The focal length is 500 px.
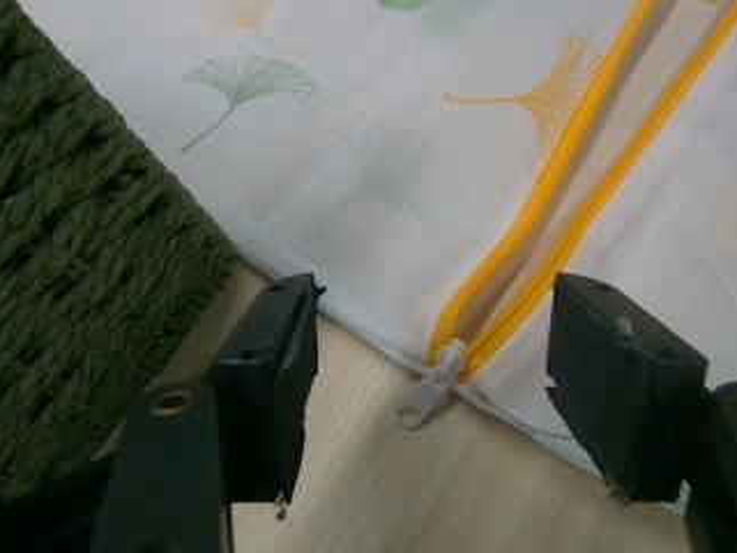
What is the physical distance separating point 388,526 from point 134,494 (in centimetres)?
9.4

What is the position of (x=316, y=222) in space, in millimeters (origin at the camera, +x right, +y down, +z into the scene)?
(-18, -19, 174)

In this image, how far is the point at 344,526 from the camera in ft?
0.44

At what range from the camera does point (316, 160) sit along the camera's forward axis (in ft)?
0.61

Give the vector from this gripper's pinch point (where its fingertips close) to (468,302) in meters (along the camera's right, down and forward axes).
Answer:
(0.015, 0.001, 0.039)

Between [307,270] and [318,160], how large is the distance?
0.150 ft

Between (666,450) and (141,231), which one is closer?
(666,450)

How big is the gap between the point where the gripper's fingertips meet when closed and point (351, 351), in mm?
48

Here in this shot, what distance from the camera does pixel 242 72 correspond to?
0.694 feet

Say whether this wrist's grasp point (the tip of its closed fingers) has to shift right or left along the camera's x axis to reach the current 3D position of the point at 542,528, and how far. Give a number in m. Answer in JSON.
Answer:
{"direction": "right", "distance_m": 0.029}

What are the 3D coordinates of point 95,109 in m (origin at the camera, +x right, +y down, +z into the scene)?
(-0.056, -0.034, 0.105)

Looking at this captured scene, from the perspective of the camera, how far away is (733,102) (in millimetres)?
171

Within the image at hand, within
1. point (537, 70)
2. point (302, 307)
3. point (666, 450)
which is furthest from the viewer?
point (537, 70)

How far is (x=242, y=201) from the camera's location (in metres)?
0.18

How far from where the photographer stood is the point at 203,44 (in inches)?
8.77

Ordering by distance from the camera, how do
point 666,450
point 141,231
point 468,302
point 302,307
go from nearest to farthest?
1. point 666,450
2. point 302,307
3. point 141,231
4. point 468,302

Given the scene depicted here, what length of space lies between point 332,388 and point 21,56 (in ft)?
0.35

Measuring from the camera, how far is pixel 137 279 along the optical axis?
131mm

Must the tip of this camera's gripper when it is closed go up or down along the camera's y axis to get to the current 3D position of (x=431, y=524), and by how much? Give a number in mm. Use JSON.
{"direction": "down", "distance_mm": 57}

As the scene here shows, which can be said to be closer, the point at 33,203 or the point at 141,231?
the point at 33,203

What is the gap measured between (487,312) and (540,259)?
25 mm

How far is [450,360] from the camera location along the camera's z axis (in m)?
0.14

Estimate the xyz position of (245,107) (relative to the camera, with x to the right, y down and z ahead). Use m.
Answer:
(-0.049, -0.068, 0.203)

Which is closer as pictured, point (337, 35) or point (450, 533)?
point (450, 533)

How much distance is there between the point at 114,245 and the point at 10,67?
43 mm

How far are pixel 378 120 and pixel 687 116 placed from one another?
111 mm

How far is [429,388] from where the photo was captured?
14.2 centimetres
